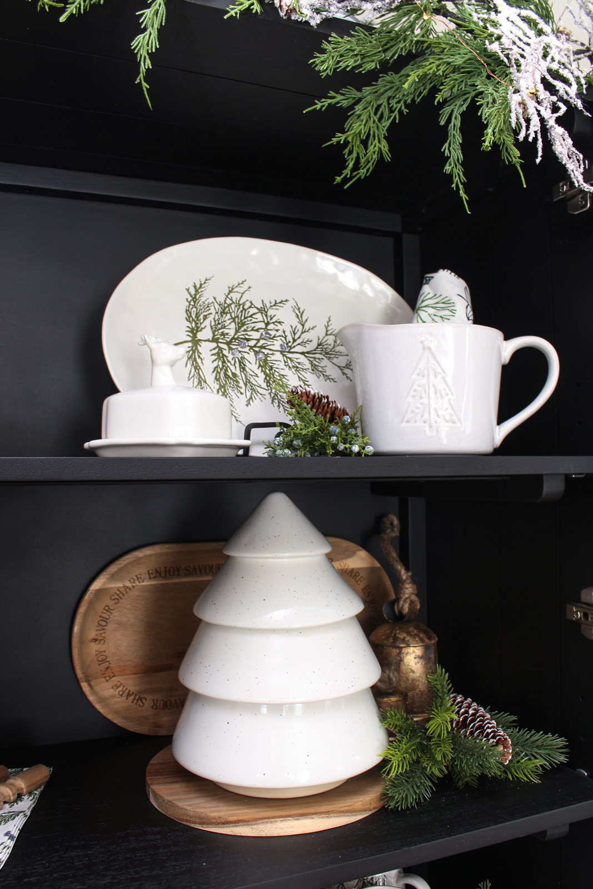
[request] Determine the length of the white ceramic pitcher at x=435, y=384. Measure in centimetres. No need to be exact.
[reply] 19 centimetres
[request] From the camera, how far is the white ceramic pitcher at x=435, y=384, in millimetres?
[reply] 791 millimetres
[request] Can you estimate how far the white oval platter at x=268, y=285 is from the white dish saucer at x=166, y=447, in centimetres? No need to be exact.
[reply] 33 centimetres
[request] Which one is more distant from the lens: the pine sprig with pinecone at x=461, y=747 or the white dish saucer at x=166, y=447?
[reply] the pine sprig with pinecone
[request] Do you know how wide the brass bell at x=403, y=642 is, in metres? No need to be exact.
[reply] 0.08 metres
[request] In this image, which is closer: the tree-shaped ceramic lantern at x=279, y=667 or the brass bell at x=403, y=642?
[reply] the tree-shaped ceramic lantern
